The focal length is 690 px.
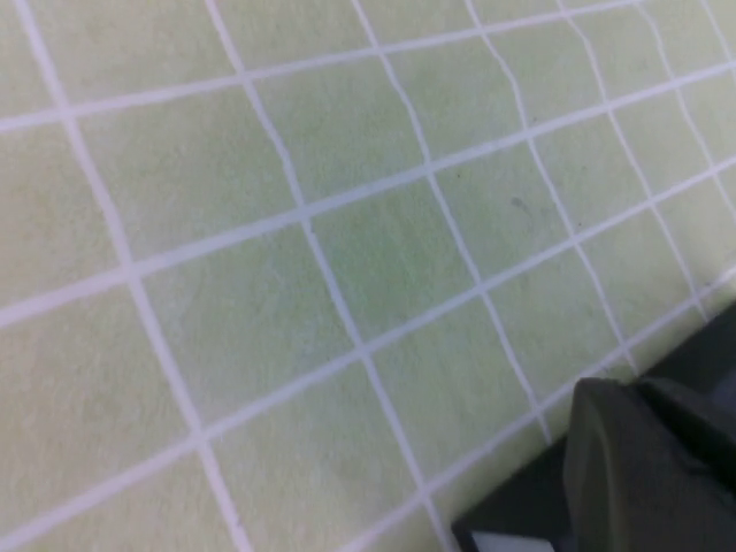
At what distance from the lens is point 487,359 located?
20.3 centimetres

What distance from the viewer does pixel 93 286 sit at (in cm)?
15.8

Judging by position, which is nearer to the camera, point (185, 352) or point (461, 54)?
point (185, 352)

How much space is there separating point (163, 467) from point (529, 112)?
0.167 m

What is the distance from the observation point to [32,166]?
0.523 ft

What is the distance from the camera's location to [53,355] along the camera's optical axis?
15.0cm

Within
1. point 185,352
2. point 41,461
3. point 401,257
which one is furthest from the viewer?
point 401,257

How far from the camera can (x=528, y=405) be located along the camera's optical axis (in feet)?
0.677

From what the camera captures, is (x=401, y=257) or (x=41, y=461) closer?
(x=41, y=461)

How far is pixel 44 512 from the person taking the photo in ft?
0.464

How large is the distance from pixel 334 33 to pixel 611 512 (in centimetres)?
17.2

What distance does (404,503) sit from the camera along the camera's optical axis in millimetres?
178

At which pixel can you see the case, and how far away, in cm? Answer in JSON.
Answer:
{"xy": [506, 523], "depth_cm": 17.5}

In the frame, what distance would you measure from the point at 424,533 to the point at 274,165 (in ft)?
0.344

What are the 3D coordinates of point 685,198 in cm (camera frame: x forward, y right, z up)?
(27.2, 12.5, 3.4)

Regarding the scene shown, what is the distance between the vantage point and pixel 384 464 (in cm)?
17.9

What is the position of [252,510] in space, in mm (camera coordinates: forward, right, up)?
(162, -26, -52)

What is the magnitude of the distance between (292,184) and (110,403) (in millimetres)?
74
